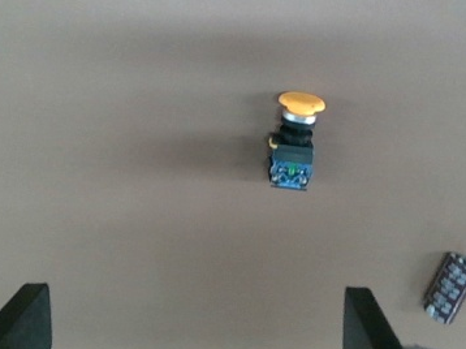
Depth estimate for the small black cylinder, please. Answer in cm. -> around 47.0 centimetres
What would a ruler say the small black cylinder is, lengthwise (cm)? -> around 6.6 centimetres
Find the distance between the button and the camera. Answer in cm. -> around 43.1 centimetres
